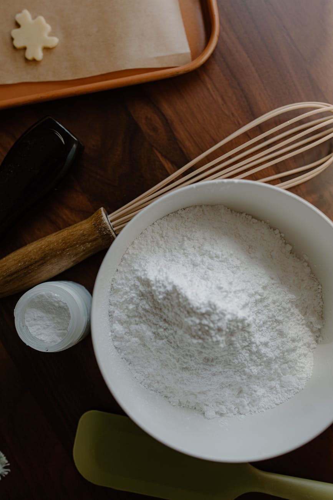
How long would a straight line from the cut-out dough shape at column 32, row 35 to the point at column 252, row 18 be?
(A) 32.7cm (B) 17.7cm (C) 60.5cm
B
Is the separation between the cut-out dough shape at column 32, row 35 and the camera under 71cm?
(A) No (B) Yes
B
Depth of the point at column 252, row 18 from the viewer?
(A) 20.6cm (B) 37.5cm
B
